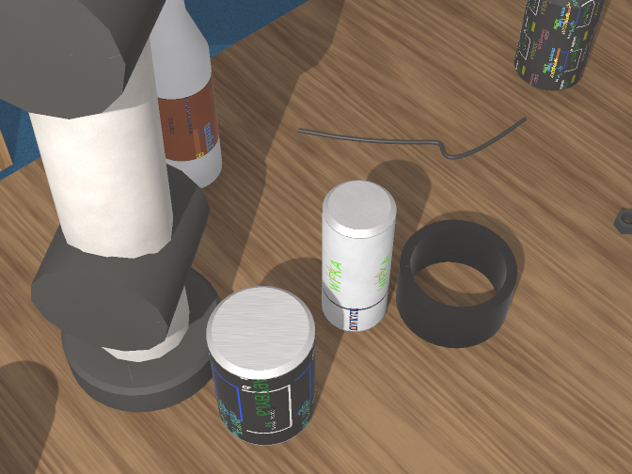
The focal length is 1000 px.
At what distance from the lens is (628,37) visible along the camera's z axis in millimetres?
1012

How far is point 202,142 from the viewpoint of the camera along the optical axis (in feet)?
2.784

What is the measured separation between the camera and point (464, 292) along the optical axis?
82.5cm

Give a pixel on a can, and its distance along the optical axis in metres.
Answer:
(263, 364), 0.659 metres

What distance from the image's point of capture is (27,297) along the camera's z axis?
82.3 centimetres

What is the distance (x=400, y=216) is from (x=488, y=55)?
229 millimetres

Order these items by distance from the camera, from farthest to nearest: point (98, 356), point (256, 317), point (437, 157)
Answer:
point (437, 157)
point (98, 356)
point (256, 317)

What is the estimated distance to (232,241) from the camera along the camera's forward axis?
0.857 metres

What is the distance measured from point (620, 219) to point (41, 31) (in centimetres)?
56.0

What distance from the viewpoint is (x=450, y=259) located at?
840 mm

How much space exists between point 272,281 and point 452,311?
0.161 m

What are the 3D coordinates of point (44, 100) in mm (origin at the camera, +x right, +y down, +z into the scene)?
(-136, -68, 504)

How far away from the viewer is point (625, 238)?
0.858m

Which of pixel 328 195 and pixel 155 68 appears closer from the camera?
pixel 328 195

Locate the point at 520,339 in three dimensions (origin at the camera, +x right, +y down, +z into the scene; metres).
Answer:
(0.165, 0.082, 0.798)

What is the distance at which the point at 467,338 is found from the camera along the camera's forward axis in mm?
781

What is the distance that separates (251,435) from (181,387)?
6.5 centimetres

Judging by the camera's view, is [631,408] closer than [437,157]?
Yes
